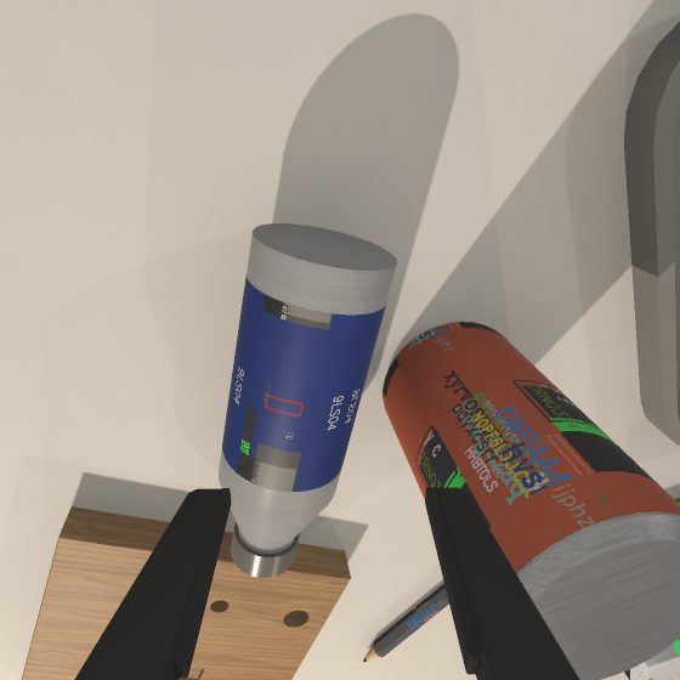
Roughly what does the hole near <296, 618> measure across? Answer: 1.4 centimetres
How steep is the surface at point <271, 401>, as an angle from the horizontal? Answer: 29 deg
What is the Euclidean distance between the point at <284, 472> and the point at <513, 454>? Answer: 8.1 centimetres
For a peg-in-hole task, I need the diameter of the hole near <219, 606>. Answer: 0.9 centimetres
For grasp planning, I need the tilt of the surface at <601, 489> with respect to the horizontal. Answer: 90 deg
